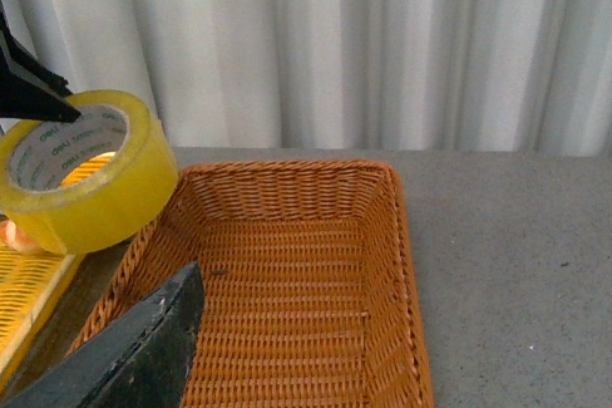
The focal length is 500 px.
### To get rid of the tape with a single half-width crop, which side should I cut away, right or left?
Left.

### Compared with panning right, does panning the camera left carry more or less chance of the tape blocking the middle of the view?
More.

